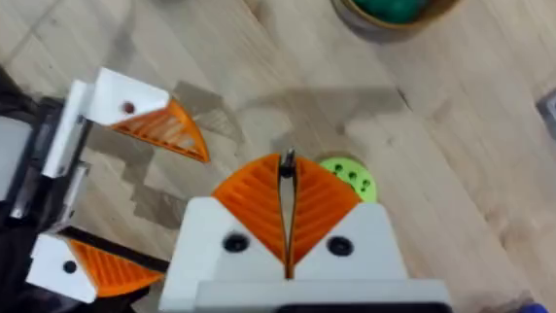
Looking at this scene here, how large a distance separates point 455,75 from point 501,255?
0.249 m

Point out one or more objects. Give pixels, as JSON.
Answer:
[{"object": "thin screw", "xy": [289, 159]}]

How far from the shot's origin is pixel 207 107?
17.23 inches

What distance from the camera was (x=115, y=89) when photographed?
10.16 inches

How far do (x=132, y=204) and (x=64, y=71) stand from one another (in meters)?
0.185

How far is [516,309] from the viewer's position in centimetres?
49.5

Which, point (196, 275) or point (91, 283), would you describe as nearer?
point (196, 275)

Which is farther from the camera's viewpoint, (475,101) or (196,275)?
(475,101)

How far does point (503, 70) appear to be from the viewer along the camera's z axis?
0.426m

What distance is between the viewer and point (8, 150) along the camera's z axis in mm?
238

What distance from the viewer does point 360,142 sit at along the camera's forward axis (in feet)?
1.463

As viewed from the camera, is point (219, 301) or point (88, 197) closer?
point (219, 301)

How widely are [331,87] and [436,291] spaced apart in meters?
0.355

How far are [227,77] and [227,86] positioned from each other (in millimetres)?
12

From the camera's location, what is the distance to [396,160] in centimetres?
45.1

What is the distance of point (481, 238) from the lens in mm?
472

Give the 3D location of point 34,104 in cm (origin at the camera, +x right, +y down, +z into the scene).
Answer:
(-30.1, -6.5, 43.7)

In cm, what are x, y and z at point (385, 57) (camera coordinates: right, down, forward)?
(12.9, -11.9, 42.4)
